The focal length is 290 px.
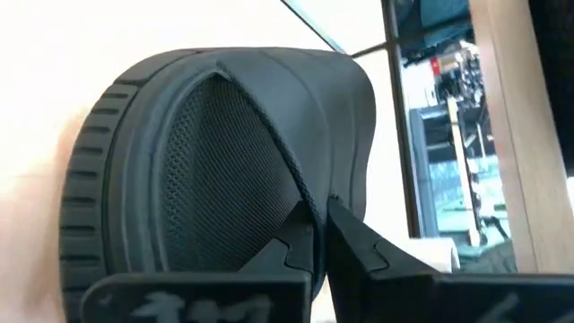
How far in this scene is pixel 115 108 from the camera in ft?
0.280

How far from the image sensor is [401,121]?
56.8cm

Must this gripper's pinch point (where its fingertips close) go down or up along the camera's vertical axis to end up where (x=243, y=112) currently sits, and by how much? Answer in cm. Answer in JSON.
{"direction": "up", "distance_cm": 4.0}

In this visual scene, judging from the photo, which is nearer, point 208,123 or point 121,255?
point 121,255

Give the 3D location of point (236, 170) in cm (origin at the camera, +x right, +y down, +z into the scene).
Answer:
(-2.2, 0.3, 12.5)

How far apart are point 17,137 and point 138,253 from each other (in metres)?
0.063

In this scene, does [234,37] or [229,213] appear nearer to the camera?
[229,213]

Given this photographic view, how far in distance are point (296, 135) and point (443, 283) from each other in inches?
2.55

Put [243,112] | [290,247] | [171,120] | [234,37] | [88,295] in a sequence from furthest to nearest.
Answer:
[234,37], [243,112], [171,120], [290,247], [88,295]

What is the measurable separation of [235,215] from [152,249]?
0.144 feet

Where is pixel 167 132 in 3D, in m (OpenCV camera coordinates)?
(-0.039, -0.010, 0.092)

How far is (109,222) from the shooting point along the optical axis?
0.077 meters

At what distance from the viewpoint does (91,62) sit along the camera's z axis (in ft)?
0.395

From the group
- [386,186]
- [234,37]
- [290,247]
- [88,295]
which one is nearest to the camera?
[88,295]

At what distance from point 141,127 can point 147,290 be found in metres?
0.062

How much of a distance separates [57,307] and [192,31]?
0.483 feet

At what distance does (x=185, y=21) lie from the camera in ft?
0.543

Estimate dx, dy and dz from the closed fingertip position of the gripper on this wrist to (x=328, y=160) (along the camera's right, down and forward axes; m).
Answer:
(0.005, -0.020, 0.002)

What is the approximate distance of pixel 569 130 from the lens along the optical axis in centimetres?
18.6

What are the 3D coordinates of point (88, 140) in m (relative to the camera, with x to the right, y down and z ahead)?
(-0.057, -0.006, 0.081)

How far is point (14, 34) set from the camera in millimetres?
100

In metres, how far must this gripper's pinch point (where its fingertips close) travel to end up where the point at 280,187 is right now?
0.033

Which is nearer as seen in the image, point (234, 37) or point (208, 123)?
point (208, 123)

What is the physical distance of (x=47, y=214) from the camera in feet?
0.331

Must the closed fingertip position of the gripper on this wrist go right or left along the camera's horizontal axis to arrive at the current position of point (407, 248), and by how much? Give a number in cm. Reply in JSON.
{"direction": "right", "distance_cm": 15.2}

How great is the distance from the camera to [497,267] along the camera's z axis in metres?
0.325

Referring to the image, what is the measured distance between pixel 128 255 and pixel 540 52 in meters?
0.257
